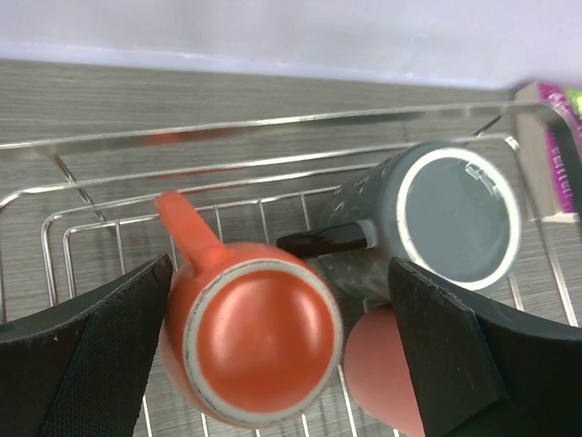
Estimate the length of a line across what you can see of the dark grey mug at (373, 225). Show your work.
Actual size ≈ 11.6 cm
Opposite edges: (293, 234), (519, 209)
Size in pixels = √((519 − 293)² + (234 − 209)²) = 227 px
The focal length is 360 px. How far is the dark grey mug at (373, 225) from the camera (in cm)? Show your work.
Distance from the camera = focal length × actual size / size in pixels = 360 × 11.6 / 227 = 18.4 cm
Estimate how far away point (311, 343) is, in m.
0.13
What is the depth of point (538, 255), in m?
0.33
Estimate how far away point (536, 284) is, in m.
0.32
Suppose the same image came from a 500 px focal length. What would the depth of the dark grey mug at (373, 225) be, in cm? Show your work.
Distance from the camera = focal length × actual size / size in pixels = 500 × 11.6 / 227 = 25.6 cm
